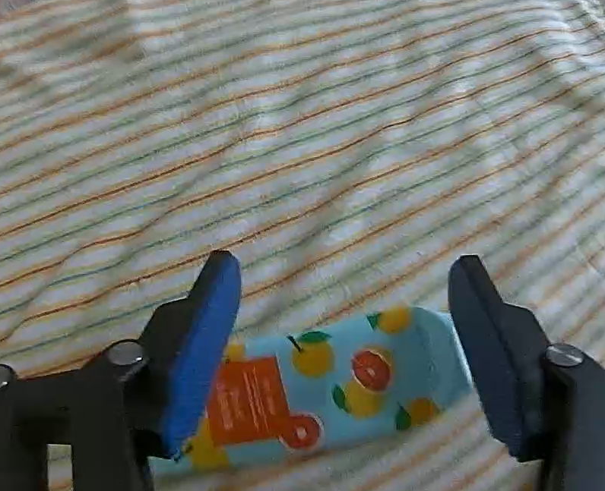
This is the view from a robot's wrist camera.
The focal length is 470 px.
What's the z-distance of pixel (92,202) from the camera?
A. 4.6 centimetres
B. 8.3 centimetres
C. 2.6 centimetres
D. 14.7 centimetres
D.
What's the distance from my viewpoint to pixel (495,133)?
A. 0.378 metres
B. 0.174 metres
B.
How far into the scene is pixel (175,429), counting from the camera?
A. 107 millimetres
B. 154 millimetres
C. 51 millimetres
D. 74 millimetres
D.
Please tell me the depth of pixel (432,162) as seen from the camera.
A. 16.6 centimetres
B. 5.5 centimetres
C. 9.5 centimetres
A.
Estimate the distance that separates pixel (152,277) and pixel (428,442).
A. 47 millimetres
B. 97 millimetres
B.
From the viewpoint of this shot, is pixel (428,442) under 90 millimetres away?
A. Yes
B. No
B.
